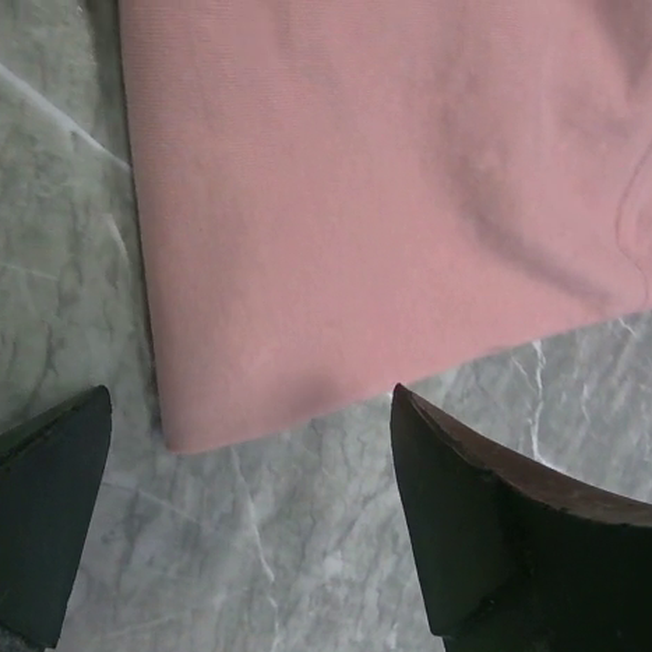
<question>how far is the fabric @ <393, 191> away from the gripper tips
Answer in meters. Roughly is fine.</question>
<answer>approximately 0.08 meters</answer>
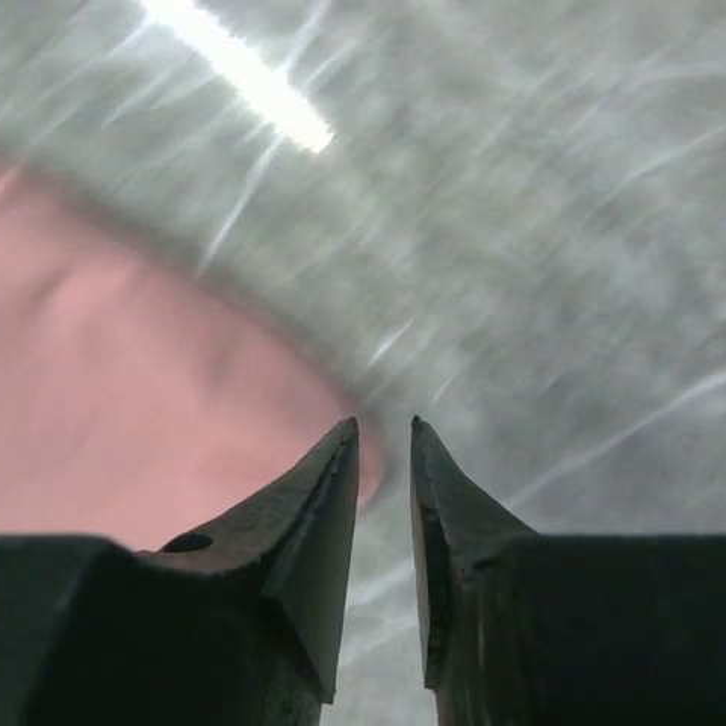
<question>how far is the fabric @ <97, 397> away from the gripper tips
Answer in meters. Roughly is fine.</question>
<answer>approximately 0.10 meters</answer>
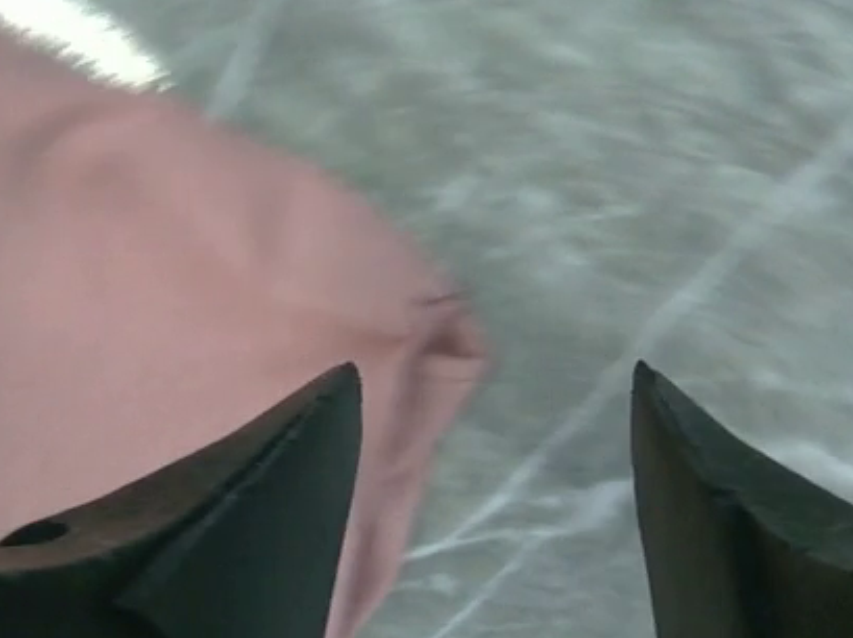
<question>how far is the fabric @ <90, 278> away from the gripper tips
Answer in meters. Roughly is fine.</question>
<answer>approximately 0.10 meters</answer>
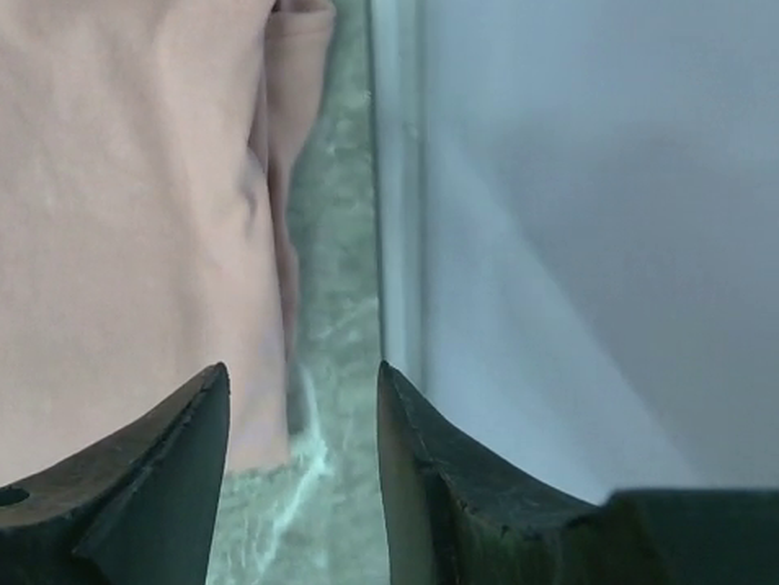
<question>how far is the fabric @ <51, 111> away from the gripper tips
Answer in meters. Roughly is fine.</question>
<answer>approximately 0.12 meters</answer>
